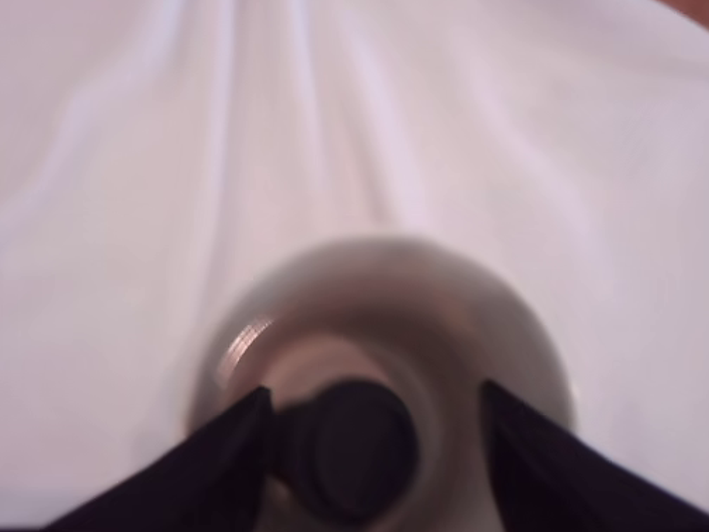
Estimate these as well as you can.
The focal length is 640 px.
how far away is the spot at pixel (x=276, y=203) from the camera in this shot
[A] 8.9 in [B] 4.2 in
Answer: [A] 8.9 in
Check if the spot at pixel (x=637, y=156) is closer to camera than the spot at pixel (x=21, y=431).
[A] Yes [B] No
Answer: [B] No
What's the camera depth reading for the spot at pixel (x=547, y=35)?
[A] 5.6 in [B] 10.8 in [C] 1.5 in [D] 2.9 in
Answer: [B] 10.8 in
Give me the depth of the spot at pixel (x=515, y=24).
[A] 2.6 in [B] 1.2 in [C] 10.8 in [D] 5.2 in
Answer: [C] 10.8 in
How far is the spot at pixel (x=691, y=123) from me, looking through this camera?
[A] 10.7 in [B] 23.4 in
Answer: [A] 10.7 in
